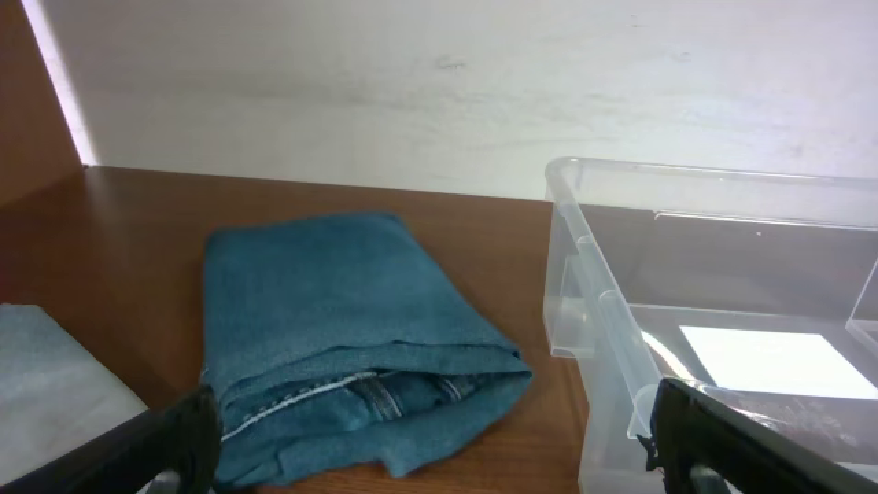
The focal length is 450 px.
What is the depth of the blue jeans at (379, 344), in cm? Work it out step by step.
Physical span ≈ 18.6 cm
Edge pixels: (204, 357), (501, 335)
Apparent span = √((501 - 204)² + (357 - 335)²) = 298 px
Depth = focal length · physical span / apparent span = 450 · 18.6 / 298 = 28.1 cm
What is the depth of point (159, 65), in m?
0.582
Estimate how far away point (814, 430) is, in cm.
30.3
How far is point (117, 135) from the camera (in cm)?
63.5
